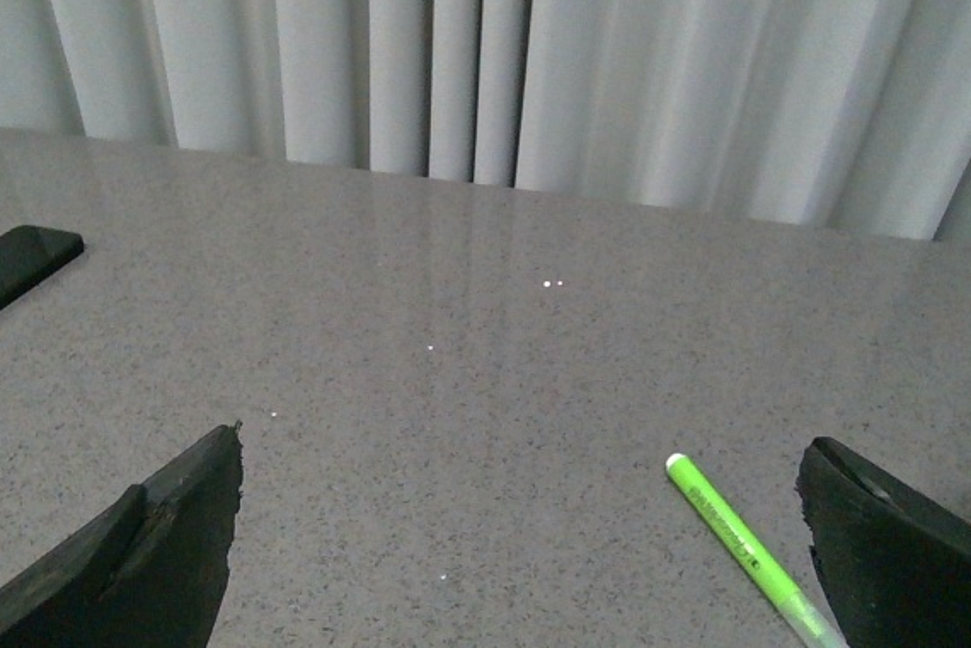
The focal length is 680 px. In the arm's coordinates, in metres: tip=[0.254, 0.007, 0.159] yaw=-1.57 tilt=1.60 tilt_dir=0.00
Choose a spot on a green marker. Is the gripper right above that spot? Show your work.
Green marker: at (779, 587)
Where the gripper would land: below the image
Gap right in the image ≈ 0.160 m
Gap up in the image ≈ 0.146 m
Image right, in the arm's axes = (cos(yaw), sin(yaw)) = (cos(-1.57), sin(-1.57)) = (0.001, -1.000)
Image up, in the arm's axes = (-sin(yaw), cos(yaw)) = (1.000, 0.001)
Move = gap right × image right + gap up × image up = 0.160 × (0.001, -1.000) + 0.146 × (1.000, 0.001) = (0.146, -0.160) m
Target = tip + move = (0.254, 0.007) + (0.146, -0.160) = (0.400, -0.153) m
Distance to move = √(0.146² + (-0.160)²) = 0.217 m
Lined up (within 0.02 m)? 0.217 ≥ 0.02, so no
